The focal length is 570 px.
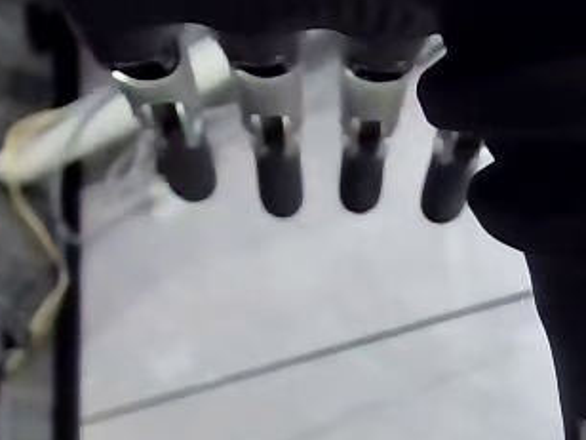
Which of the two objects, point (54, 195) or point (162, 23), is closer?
point (162, 23)

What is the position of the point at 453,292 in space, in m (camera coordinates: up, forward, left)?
(-0.078, 0.610, -0.174)

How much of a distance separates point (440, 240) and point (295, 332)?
202 mm

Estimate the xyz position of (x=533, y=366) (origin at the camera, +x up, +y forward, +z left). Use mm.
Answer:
(-144, 540, -238)

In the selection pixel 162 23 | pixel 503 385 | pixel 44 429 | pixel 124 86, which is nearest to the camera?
pixel 162 23

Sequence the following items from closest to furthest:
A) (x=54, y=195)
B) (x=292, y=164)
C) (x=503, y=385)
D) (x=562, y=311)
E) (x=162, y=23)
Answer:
(x=562, y=311) < (x=162, y=23) < (x=292, y=164) < (x=503, y=385) < (x=54, y=195)

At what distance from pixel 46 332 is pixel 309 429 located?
45.4 cm

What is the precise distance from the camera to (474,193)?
0.215 ft

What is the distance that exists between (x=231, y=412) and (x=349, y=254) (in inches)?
9.55

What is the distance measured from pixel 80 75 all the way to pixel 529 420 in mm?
963

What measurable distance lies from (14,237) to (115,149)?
0.644ft

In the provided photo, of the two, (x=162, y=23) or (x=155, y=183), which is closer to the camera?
(x=162, y=23)

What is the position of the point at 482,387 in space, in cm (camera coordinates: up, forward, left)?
(-16.9, 55.3, -19.2)

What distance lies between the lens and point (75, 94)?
1.099 m

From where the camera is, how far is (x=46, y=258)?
897mm

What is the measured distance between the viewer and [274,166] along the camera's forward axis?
153mm

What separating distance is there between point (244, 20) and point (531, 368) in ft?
1.787

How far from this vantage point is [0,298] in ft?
2.641

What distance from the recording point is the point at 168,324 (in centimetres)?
78.2

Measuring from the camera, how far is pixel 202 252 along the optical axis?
80.1 cm

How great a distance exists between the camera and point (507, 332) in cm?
56.6

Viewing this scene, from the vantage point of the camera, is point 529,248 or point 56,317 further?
point 56,317

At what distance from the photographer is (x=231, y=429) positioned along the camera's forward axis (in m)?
0.671
